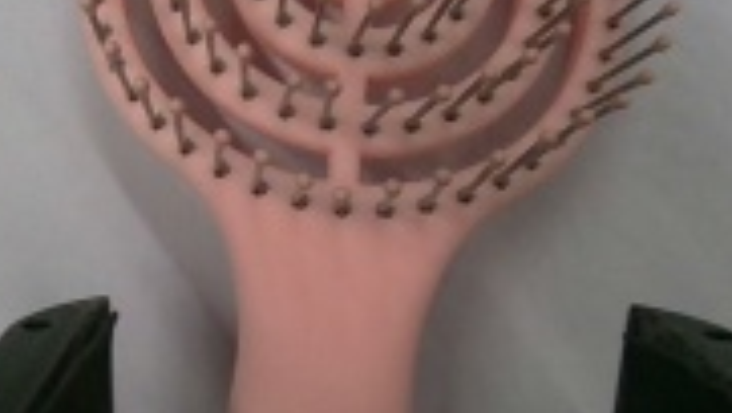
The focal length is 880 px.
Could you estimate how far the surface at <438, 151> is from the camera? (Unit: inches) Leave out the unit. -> 4.1
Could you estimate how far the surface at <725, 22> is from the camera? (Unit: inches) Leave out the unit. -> 5.2
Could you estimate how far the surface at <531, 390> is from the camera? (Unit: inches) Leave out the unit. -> 4.7
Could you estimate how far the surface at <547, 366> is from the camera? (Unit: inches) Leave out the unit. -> 4.8
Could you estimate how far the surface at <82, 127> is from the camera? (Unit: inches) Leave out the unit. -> 4.6
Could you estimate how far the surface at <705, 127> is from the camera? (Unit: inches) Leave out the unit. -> 5.1
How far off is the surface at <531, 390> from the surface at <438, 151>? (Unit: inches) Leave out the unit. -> 1.5
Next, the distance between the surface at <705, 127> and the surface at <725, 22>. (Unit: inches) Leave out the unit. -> 0.6
